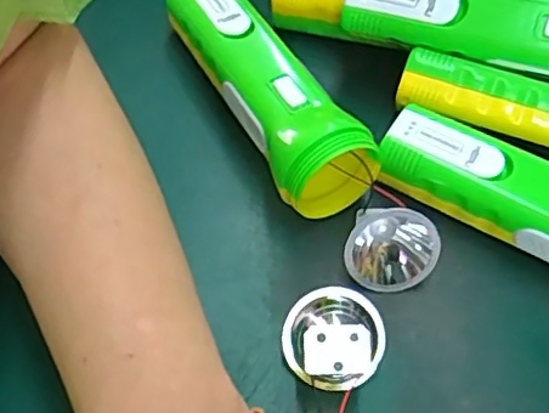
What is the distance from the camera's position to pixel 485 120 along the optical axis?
1.178 feet

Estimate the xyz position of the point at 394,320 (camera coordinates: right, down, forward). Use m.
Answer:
(0.058, 0.055, 0.327)

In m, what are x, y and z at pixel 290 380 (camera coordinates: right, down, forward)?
(0.007, 0.080, 0.310)

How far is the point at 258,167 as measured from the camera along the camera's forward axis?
35.9 cm

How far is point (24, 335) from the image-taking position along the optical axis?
11.99 inches

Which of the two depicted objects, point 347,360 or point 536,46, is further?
point 536,46

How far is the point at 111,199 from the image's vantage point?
0.250 m

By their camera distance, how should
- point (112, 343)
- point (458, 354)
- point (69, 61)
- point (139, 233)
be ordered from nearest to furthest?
point (112, 343) < point (139, 233) < point (69, 61) < point (458, 354)

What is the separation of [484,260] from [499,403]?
7.3 centimetres

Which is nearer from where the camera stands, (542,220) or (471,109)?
(542,220)

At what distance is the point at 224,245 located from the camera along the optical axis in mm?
349

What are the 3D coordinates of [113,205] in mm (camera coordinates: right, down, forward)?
(-59, 0, 249)

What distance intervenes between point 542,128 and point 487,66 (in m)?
0.043

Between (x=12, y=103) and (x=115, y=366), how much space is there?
11.3 cm

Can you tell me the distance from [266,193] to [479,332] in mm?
125

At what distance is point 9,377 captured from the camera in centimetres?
30.3

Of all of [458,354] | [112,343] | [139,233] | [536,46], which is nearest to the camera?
[112,343]

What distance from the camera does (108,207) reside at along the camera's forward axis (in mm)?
247

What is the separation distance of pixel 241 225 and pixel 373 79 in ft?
0.412

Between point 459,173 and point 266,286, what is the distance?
111 mm

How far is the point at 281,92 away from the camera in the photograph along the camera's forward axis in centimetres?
34.9

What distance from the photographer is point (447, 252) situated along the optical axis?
345mm
